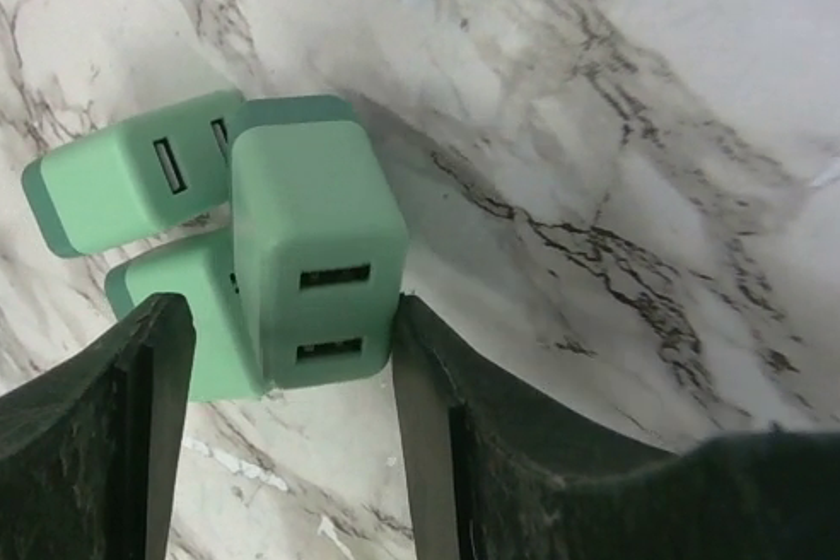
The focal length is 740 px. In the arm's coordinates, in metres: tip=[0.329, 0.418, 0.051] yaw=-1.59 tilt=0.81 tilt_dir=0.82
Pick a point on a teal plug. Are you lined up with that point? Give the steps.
Teal plug: pixel (127, 181)
Where the gripper would land if lowered vertically: (289, 310)
Gap right in the image ~ -0.037 m
Gap up in the image ~ 0.022 m
Image right, in the arm's axes = (cos(yaw), sin(yaw)) = (cos(-1.59), sin(-1.59)) = (-0.019, -1.000)
Image up, in the arm's axes = (-sin(yaw), cos(yaw)) = (1.000, -0.019)
Move = gap right * image right + gap up * image up = -0.037 * (-0.019, -1.000) + 0.022 * (1.000, -0.019) = (0.023, 0.037) m
Target = tip + move = (0.329, 0.418) + (0.023, 0.037) = (0.352, 0.455) m
Length of the move = sqrt(0.023**2 + 0.037**2) = 0.044 m
Lined up (within 0.02 m)? 0.044 >= 0.02, so no
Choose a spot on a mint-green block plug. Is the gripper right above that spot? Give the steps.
Mint-green block plug: pixel (318, 224)
Where the gripper would land if lowered vertically: (289, 310)
Gap right in the image ~ 0.016 m
Gap up in the image ~ 0.025 m
Image right, in the arm's axes = (cos(yaw), sin(yaw)) = (cos(-1.59), sin(-1.59)) = (-0.019, -1.000)
Image up, in the arm's axes = (-sin(yaw), cos(yaw)) = (1.000, -0.019)
Move = gap right * image right + gap up * image up = 0.016 * (-0.019, -1.000) + 0.025 * (1.000, -0.019) = (0.025, -0.016) m
Target = tip + move = (0.329, 0.418) + (0.025, -0.016) = (0.354, 0.402) m
Length of the move = sqrt(0.025**2 + (-0.016)**2) = 0.030 m
Lined up (within 0.02 m)? 0.030 >= 0.02, so no
